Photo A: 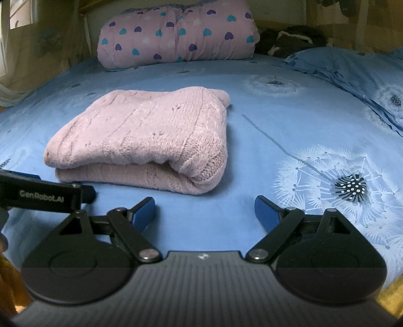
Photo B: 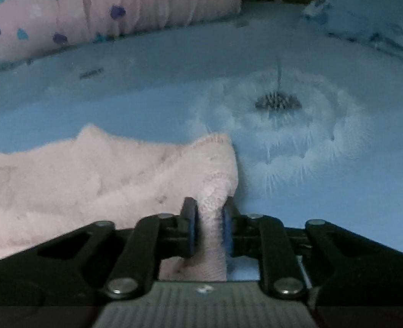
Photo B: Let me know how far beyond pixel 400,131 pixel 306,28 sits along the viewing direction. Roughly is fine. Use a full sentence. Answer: The additional distance from the camera to pixel 306,28, beyond pixel 400,131, is 30 cm.
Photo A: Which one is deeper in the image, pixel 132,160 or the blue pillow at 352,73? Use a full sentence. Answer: Between the blue pillow at 352,73 and pixel 132,160, the more distant from the lens is the blue pillow at 352,73.
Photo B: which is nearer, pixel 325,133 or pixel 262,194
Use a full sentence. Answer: In the depth comparison of pixel 325,133 and pixel 262,194, the closer one is pixel 262,194.
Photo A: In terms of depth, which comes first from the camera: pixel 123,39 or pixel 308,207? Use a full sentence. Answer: Comparing pixel 123,39 with pixel 308,207, the nearer to the camera is pixel 308,207.
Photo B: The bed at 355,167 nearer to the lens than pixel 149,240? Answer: no
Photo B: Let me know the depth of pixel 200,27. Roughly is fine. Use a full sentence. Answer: Seen from the camera, pixel 200,27 lies at a depth of 62 cm.
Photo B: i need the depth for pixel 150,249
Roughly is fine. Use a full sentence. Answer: Pixel 150,249 sits 8 cm from the camera.
